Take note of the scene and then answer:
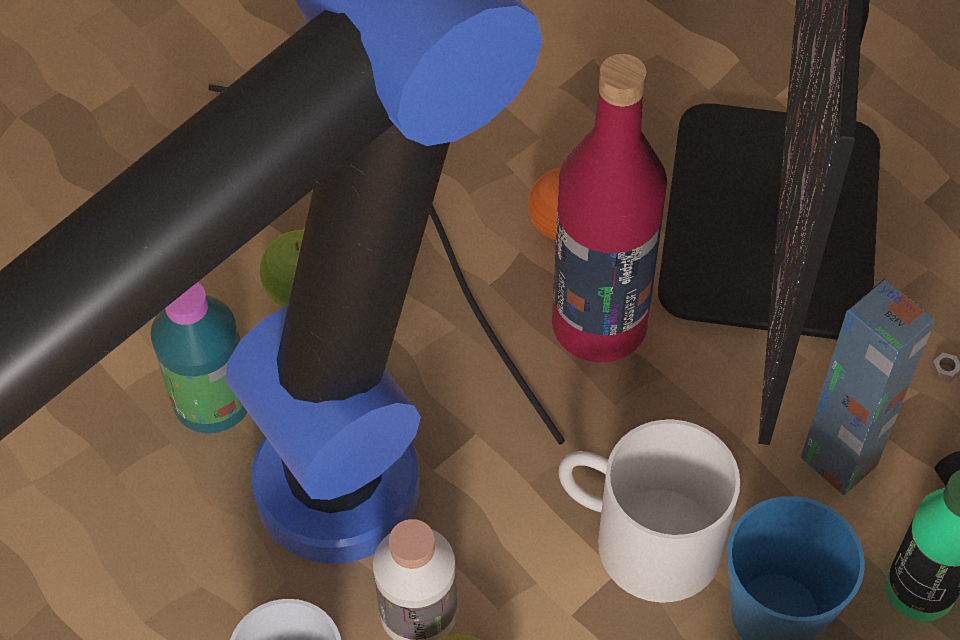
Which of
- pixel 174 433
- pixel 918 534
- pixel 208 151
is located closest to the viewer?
pixel 208 151

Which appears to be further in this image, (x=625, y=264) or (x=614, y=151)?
(x=625, y=264)

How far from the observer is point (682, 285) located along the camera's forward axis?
4.500ft

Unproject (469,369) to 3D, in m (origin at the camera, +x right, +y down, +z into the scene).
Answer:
(-0.008, 0.039, 1.343)

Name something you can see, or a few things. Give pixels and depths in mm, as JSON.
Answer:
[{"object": "monitor", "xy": [744, 203], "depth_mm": 1415}, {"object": "bottle", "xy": [608, 224], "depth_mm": 1190}]

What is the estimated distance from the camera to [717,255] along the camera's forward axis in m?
1.39

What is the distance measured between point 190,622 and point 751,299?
0.50 meters

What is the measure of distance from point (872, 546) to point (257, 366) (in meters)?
0.47

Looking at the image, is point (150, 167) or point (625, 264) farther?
point (625, 264)

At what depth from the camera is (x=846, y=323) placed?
3.724ft

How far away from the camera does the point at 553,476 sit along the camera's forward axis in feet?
4.24

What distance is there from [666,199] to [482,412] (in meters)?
0.25

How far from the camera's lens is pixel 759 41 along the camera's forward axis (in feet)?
5.00

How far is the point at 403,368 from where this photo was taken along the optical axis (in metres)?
1.34

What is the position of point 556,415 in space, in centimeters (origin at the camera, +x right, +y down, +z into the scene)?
(5.9, 7.3, 132.0)

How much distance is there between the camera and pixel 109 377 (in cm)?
134.2

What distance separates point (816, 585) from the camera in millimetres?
1223

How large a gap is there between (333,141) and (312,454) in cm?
27.6
